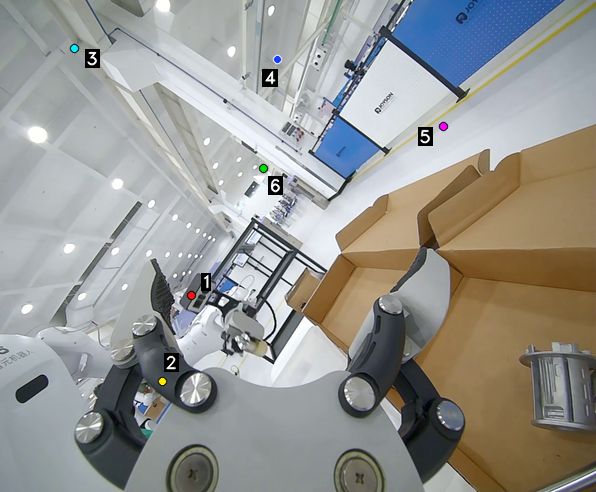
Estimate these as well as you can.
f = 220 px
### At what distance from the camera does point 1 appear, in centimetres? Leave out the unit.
40

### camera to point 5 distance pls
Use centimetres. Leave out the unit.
240

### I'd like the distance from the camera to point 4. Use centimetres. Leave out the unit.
444

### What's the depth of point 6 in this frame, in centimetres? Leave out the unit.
513

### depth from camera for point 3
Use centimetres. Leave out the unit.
201

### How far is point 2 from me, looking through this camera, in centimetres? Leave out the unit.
6

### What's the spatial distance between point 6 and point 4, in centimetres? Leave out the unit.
221

